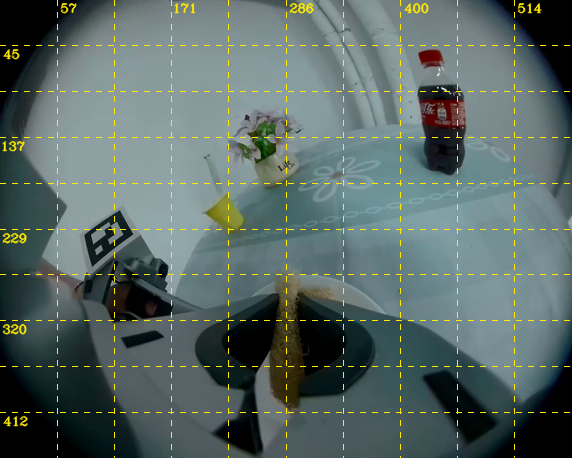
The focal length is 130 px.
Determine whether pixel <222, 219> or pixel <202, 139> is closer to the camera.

pixel <222, 219>

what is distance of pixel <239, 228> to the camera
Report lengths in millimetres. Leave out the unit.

293

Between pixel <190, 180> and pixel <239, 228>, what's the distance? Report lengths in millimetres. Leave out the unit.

539

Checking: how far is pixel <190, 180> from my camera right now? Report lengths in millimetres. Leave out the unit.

580

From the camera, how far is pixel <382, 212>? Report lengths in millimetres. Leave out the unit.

139

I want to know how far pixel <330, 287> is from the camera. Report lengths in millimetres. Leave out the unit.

113

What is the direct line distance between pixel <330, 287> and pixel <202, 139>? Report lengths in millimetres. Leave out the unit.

762

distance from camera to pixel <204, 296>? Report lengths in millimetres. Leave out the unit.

190

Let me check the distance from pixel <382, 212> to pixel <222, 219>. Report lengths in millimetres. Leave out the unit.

278

